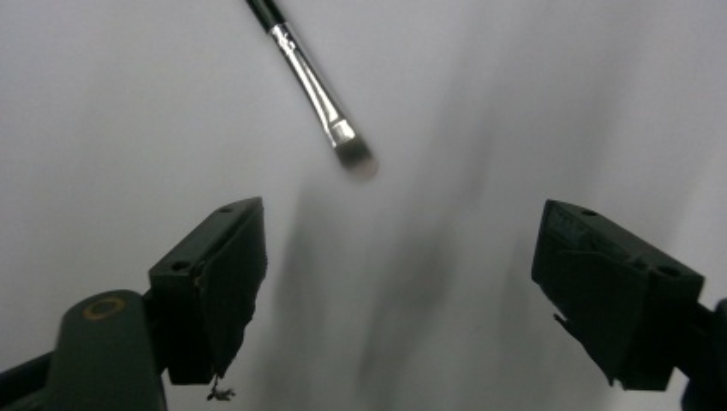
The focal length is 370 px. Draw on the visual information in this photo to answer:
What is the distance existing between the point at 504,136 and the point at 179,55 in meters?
0.109

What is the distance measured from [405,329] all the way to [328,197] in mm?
55

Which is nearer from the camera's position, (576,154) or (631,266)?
(631,266)

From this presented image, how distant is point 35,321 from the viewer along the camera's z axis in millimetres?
125

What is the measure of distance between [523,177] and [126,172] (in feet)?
0.437

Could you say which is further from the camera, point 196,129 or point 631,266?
point 196,129

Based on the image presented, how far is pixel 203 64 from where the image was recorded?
0.118 meters

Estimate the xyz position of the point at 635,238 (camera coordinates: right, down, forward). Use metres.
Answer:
(0.054, 0.007, 0.074)

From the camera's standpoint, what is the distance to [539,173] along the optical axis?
5.09 inches

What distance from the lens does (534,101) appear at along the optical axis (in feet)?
0.413

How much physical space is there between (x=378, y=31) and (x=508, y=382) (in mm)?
134

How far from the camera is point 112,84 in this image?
0.117 m

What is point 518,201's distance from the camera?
0.427 feet

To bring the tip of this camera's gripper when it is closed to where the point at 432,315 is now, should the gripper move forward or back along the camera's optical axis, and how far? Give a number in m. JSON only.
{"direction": "forward", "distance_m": 0.021}

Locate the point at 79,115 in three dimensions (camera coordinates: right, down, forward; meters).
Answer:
(-0.090, -0.028, 0.117)

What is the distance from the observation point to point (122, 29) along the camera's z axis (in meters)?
0.115

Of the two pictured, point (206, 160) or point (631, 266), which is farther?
point (206, 160)

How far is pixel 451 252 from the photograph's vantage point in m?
0.131

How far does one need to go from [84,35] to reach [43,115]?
2.9 cm

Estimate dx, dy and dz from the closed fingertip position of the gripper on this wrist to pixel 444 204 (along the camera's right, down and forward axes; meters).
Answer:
(0.019, -0.007, 0.016)

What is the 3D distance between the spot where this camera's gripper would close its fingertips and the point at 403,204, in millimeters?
18

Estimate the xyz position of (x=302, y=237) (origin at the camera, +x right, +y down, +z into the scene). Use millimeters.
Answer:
(-20, 11, 127)

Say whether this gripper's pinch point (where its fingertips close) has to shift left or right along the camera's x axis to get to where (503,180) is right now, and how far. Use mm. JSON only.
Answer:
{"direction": "right", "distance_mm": 40}

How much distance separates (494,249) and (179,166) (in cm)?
11.1

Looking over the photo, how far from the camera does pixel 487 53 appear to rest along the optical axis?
123 mm
